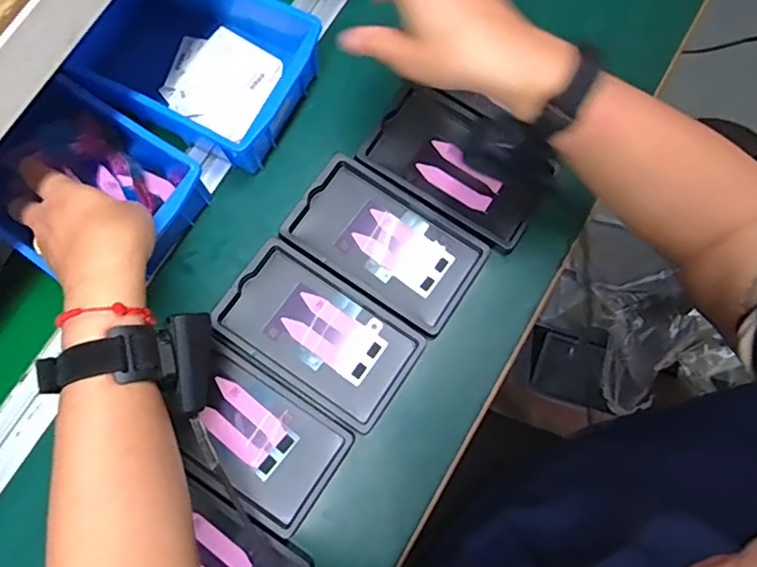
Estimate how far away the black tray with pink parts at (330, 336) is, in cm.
46.7
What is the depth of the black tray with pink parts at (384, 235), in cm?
48.2
